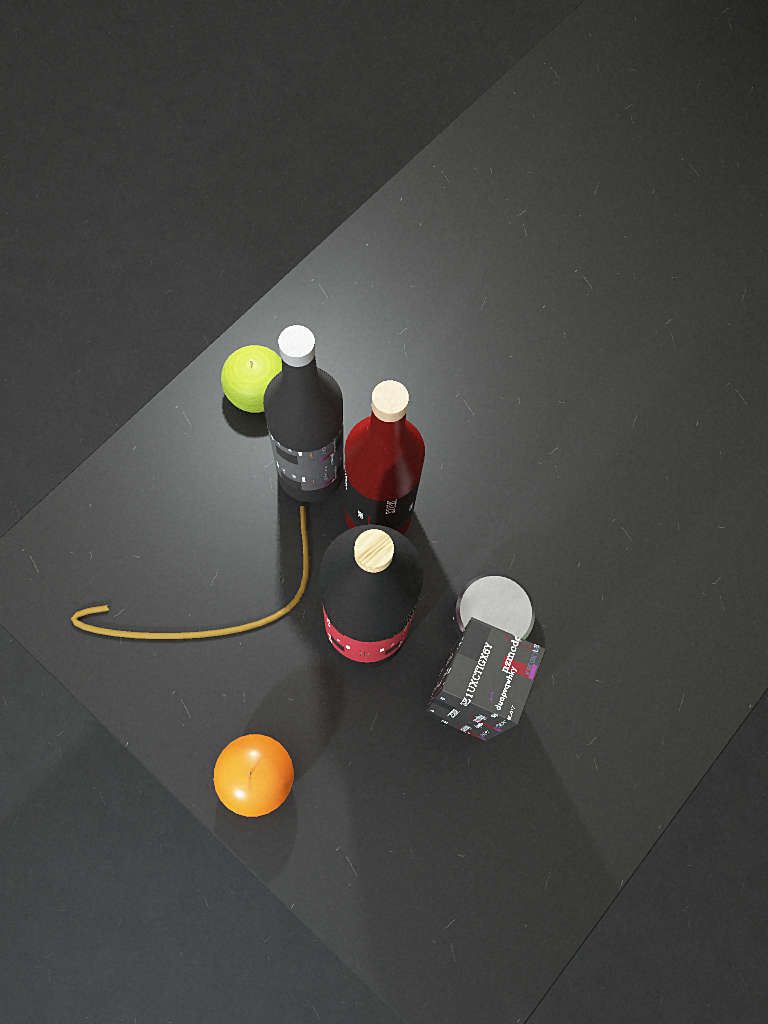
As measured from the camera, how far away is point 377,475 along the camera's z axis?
32.36 inches

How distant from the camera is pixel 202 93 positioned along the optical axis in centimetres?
203.9

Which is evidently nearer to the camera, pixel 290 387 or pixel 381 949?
pixel 290 387

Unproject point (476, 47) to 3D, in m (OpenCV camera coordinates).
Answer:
(0.217, -1.092, 2.112)

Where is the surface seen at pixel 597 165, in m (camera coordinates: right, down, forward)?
(0.282, -0.458, 1.188)

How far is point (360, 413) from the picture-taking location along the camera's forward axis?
3.480 feet

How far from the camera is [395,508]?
35.27 inches

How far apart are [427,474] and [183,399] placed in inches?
11.83

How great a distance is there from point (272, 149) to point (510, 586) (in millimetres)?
1414

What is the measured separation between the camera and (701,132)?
1211mm

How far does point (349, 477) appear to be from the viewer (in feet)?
2.828

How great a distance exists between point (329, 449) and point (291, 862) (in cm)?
41.6

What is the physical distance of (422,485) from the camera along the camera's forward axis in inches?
40.74

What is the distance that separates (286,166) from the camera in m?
1.985

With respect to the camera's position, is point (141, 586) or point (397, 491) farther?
point (141, 586)

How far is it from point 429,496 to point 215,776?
15.09 inches
